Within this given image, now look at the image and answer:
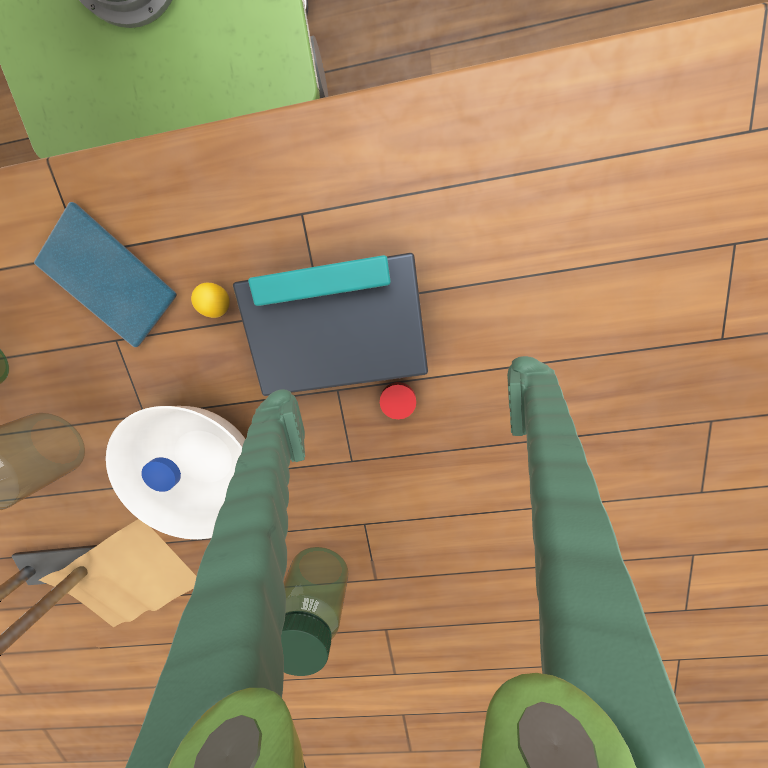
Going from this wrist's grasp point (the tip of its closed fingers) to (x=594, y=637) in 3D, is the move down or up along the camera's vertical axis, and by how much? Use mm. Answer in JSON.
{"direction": "down", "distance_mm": 32}

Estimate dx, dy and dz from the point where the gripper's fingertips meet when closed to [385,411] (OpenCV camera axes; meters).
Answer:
(-0.011, 0.021, 0.171)

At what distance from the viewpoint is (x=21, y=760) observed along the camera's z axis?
0.681 m

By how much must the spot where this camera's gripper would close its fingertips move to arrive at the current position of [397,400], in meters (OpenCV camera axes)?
(0.004, 0.008, 0.166)

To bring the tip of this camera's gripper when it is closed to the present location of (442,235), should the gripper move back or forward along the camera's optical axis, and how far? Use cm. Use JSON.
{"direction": "forward", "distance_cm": 12.4}

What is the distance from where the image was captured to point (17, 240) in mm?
381

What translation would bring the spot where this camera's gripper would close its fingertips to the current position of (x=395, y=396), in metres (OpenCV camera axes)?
(0.001, 0.003, 0.165)

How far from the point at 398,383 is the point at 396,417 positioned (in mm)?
42

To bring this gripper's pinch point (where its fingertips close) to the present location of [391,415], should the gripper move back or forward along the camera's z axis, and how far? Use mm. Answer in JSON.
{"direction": "forward", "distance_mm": 172}

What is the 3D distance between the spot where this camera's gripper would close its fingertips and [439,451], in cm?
22.0

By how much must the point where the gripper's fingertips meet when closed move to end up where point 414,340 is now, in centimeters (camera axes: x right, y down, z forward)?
(1.8, -5.5, 10.0)

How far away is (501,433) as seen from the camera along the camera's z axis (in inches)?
16.53

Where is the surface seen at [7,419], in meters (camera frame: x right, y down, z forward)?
(-0.506, 0.048, 0.450)

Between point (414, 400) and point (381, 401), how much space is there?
3.9 centimetres

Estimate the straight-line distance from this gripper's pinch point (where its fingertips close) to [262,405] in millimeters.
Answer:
93

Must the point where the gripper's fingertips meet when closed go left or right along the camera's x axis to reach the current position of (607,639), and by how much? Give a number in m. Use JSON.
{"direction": "right", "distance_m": 0.026}

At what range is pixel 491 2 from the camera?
2.946 feet

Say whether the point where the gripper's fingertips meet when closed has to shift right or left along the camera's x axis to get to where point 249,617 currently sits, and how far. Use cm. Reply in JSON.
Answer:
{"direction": "left", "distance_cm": 4.2}

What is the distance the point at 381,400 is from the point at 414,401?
3.9 centimetres

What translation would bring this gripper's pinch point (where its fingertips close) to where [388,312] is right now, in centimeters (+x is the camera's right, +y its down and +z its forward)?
(-0.8, -8.2, 9.3)
